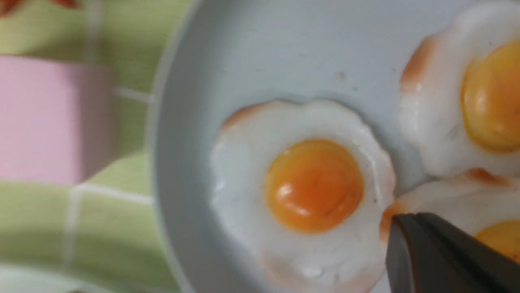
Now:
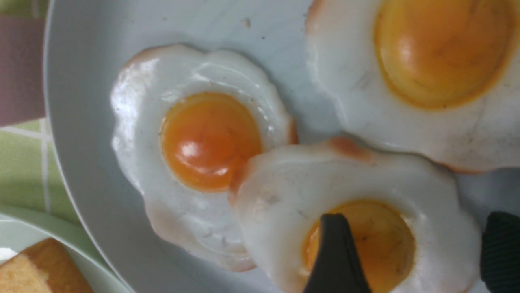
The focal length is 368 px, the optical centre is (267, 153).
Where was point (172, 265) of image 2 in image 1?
out of view
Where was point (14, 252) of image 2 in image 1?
out of view
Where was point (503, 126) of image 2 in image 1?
out of view
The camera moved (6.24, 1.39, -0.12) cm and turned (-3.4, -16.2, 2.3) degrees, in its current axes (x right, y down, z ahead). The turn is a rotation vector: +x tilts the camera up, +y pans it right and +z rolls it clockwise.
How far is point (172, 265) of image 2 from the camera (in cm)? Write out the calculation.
Match in image 1: out of view, so can't triangulate
Depth ≈ 14.7 cm
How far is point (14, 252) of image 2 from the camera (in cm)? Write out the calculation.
Match in image 1: out of view, so can't triangulate
Depth ≈ 17.4 cm
